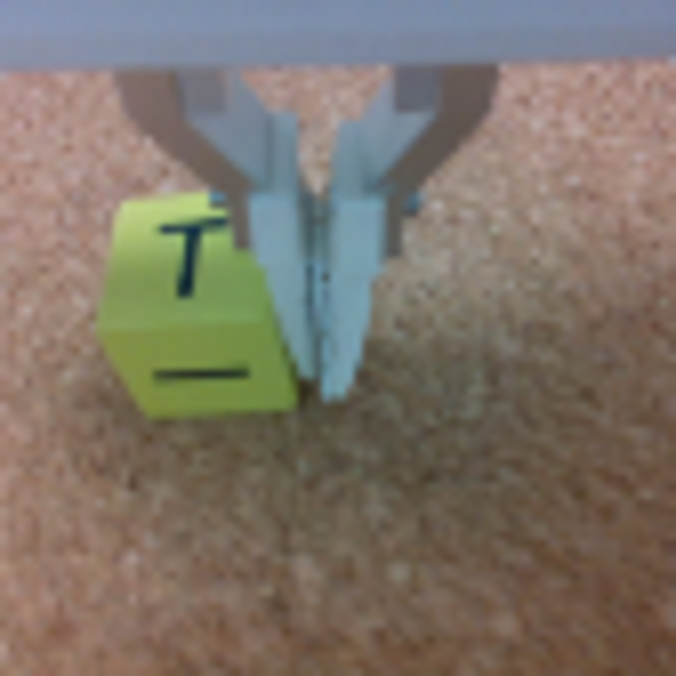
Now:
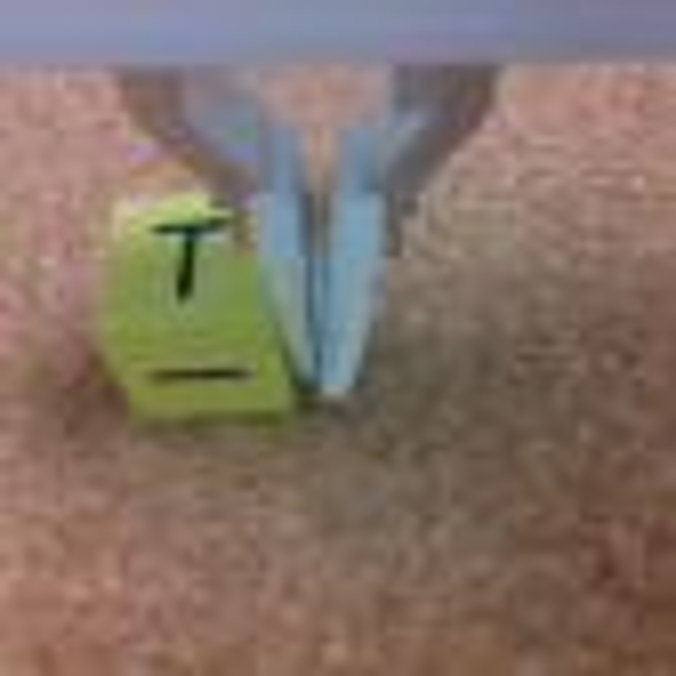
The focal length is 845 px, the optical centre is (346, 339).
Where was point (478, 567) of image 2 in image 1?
[149, 589]
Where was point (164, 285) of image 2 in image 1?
moved
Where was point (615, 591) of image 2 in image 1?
[273, 621]
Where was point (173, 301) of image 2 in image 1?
moved
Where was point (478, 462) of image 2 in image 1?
[183, 482]
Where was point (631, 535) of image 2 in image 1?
[307, 564]
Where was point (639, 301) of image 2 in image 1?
[391, 325]
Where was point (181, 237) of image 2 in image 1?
moved
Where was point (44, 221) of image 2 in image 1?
out of view
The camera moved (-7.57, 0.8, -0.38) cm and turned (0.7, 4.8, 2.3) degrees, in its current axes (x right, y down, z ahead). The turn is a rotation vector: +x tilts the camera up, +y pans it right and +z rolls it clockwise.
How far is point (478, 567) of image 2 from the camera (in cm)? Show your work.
In image 1: (149, 589)
Lens distortion: small
With the camera's turn undone = (149, 589) rotated by (-0.7, -4.8, -2.3) degrees = (83, 616)
Parallax in x = 83 - 478 = -395 px
Pixels from centre = 83 - 346 = -263 px
Depth = (focal length * move right - pixels from centre * move ahead) / parallax = (845 * (-7.57) - (-263) * (-0.38)) / (-395) = (-6396.65 - 99.94) / (-395) = -6496.59 / (-395) = 16.4 cm
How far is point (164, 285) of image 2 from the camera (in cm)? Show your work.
In image 1: it moved, so can't triangulate
Depth ≈ 17.7 cm
